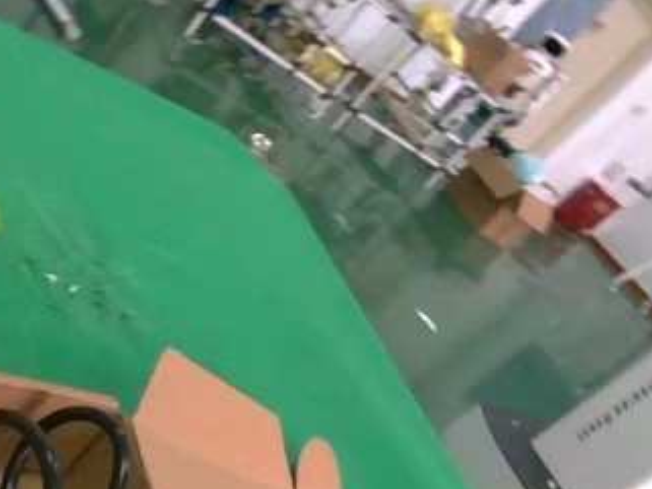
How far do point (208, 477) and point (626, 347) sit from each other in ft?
18.539

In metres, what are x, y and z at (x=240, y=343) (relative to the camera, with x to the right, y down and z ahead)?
(-0.064, 0.074, 0.587)

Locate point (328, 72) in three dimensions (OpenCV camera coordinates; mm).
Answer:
(-4, -1057, 5103)

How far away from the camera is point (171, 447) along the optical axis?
369mm

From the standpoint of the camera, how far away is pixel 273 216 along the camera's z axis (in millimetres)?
819

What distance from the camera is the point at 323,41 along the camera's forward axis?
5.062 metres

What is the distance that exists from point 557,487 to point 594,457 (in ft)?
0.428

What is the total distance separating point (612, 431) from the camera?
226.8cm

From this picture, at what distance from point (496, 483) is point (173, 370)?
195.4 centimetres

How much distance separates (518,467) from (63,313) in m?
1.969

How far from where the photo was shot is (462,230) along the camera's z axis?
5.152 metres

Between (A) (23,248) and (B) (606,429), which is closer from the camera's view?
(A) (23,248)

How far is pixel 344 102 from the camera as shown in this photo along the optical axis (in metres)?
5.280

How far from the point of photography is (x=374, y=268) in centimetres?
362.7

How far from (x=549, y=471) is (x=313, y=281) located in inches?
71.28

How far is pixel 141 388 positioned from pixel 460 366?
3.076 metres

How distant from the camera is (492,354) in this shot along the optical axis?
380.2 centimetres

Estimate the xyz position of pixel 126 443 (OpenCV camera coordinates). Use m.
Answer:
(-0.077, 0.077, 0.297)

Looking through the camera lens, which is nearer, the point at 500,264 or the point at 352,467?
the point at 352,467

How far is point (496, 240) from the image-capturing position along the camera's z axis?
558.0cm

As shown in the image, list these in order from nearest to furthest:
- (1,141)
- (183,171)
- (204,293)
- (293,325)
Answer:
(1,141), (204,293), (293,325), (183,171)

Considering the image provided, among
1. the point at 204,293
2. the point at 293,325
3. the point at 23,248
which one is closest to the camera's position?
the point at 23,248

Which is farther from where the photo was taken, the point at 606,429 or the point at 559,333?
the point at 559,333
